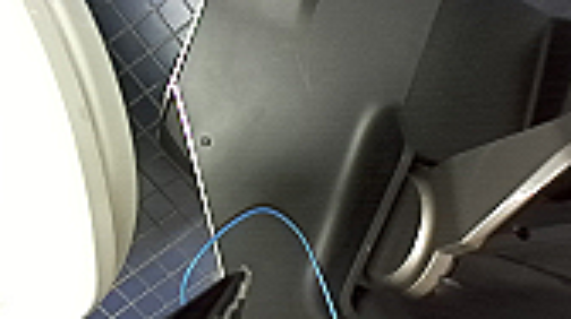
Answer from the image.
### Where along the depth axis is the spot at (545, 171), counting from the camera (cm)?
Its depth is about 19.3 cm.

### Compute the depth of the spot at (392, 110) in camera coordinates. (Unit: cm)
Depth: 31.1 cm.

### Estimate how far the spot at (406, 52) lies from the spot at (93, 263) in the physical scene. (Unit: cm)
It's about 33.1 cm.

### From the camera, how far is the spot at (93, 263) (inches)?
6.8 in from the camera.

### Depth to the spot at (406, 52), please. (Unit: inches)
Approximately 12.6 in.

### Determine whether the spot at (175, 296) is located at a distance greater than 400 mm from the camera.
Yep.

